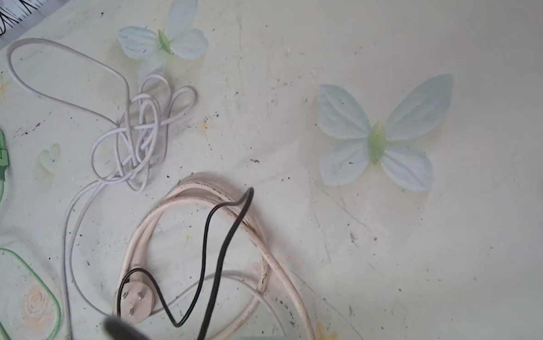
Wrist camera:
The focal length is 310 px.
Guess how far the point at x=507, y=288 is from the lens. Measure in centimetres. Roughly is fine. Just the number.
21
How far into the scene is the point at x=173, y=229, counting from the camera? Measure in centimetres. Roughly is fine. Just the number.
30
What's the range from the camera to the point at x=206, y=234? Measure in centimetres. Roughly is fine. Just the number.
28
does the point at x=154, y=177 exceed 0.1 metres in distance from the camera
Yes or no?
yes
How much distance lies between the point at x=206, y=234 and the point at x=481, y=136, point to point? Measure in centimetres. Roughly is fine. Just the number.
24
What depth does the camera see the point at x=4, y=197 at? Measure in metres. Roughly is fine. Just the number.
0.38
